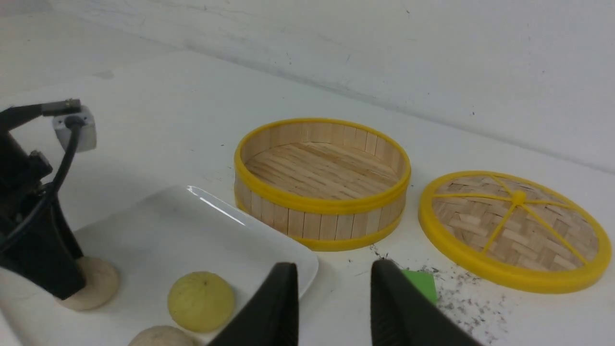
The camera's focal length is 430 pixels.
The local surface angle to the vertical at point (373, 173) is 88 deg.
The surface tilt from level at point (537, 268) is 10 deg.
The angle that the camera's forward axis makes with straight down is 59 deg.
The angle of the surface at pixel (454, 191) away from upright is 76 deg.
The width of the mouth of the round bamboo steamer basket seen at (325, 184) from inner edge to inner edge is 8.4 inches.
